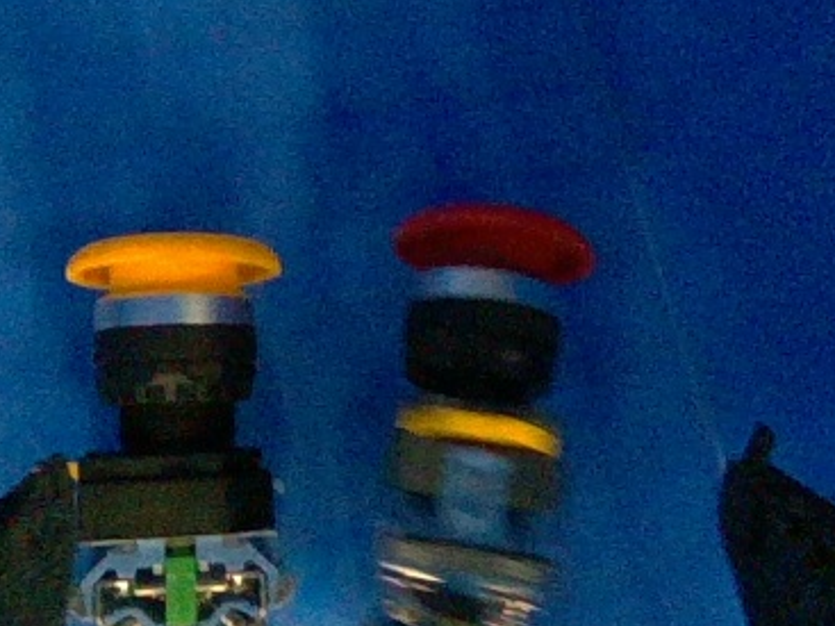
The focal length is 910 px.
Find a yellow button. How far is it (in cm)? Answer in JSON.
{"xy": [171, 265], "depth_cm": 16.4}
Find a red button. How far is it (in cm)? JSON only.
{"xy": [492, 246], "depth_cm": 17.4}
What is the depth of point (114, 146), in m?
0.200
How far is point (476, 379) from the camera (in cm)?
17.0
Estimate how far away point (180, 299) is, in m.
0.163
